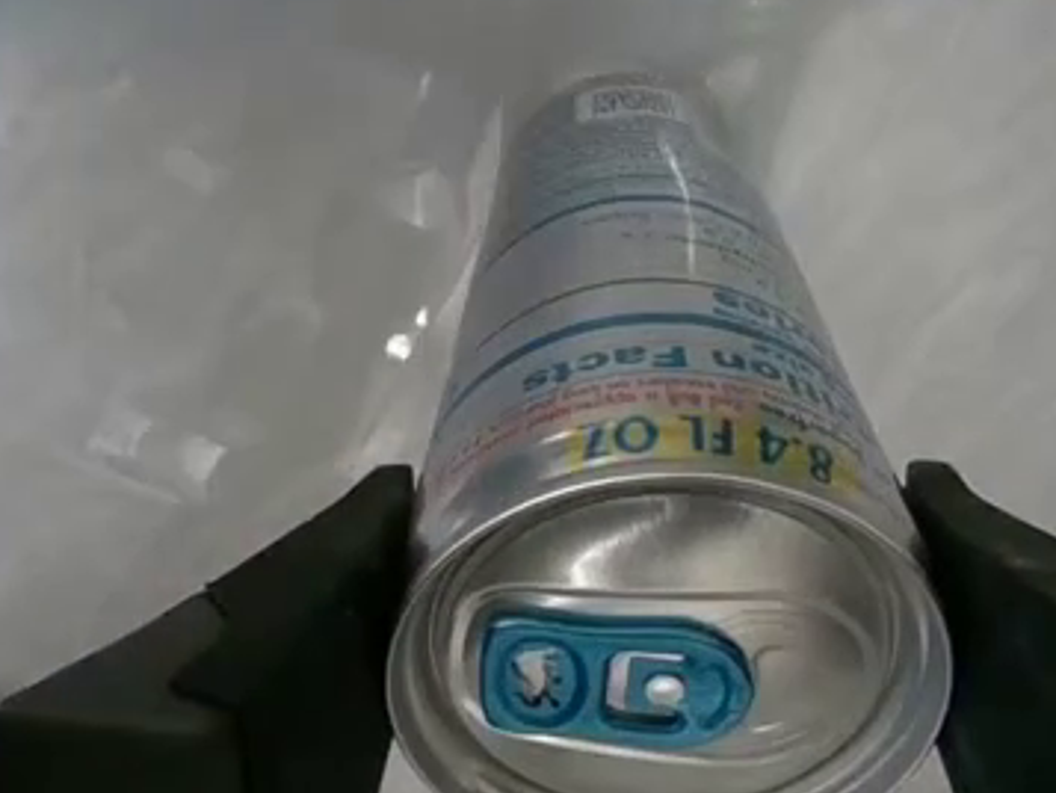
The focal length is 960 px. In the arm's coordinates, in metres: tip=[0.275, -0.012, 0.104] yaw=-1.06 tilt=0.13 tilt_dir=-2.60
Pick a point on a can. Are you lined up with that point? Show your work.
Can: pixel (672, 655)
Going straight down, the gripper lands at: (665, 518)
Gap right in the picture ≈ -0.003 m
Gap up in the picture ≈ 0.004 m
Picture right, in the arm's axes = (cos(yaw), sin(yaw)) = (cos(-1.06), sin(-1.06)) = (0.489, -0.872)
Picture up, in the arm's axes = (-sin(yaw), cos(yaw)) = (0.872, 0.489)
Move = gap right × picture right + gap up × picture up = -0.003 × (0.489, -0.872) + 0.004 × (0.872, 0.489) = (0.002, 0.005) m
New position = tip + move = (0.275, -0.012) + (0.002, 0.005) = (0.277, -0.007) m
Distance to move = √(0.002² + 0.005²) = 0.005 m
Lined up (within 0.02 m)? 0.005 < 0.02, so yes
